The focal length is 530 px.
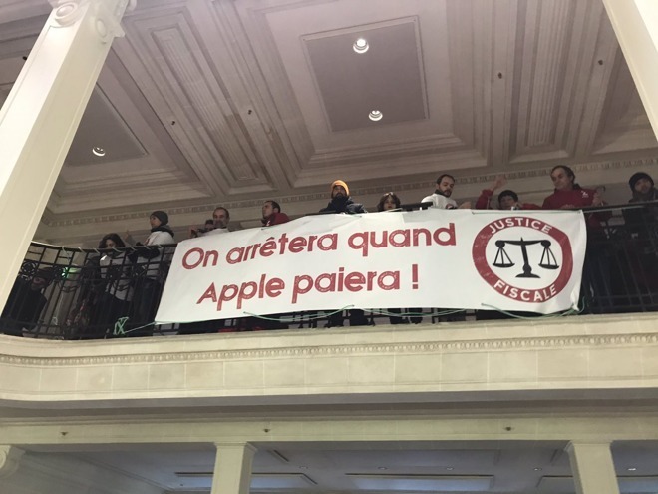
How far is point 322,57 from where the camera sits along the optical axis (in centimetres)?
653

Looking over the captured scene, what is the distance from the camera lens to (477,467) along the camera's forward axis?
6.95 m

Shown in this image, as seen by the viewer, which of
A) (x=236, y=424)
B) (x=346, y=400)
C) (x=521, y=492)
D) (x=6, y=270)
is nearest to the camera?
(x=6, y=270)

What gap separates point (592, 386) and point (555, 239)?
1223mm

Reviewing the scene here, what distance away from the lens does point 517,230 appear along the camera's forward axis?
4.63 metres

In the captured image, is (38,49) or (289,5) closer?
(38,49)

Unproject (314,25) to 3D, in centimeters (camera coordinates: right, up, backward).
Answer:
(-17, 257, -616)

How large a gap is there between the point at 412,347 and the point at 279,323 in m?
1.60

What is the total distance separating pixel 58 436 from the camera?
5.89 m

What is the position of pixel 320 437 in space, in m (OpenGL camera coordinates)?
(-0.08, -1.87, -5.21)

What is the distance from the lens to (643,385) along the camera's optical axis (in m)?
3.97

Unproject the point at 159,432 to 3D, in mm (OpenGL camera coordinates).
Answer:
(-1802, -1966, -5637)

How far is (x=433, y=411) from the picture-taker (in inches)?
197

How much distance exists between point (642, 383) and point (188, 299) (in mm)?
3896

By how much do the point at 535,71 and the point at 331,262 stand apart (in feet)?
12.1

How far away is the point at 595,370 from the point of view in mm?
4074

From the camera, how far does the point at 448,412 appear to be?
16.3 feet

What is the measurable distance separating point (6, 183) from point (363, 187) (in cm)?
590

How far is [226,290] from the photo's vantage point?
500 cm

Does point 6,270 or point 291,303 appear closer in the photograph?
point 6,270

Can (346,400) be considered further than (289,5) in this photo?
No

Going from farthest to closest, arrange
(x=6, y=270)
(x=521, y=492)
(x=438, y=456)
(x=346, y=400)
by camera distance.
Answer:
(x=521, y=492) > (x=438, y=456) > (x=346, y=400) > (x=6, y=270)

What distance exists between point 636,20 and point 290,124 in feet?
17.1
